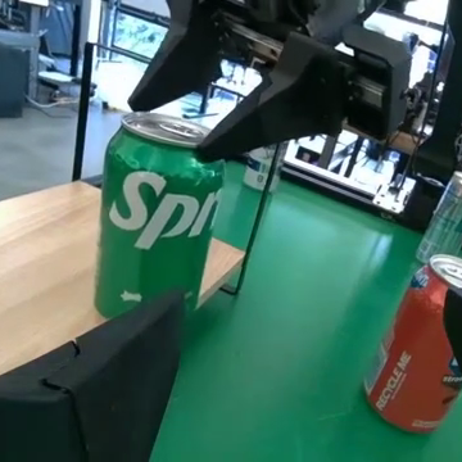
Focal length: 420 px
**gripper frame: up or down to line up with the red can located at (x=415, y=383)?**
down

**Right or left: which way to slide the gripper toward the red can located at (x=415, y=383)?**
right

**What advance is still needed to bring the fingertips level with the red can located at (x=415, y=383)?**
14.9 centimetres

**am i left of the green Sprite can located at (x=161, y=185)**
no

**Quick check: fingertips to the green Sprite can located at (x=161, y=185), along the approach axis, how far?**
12.4 centimetres

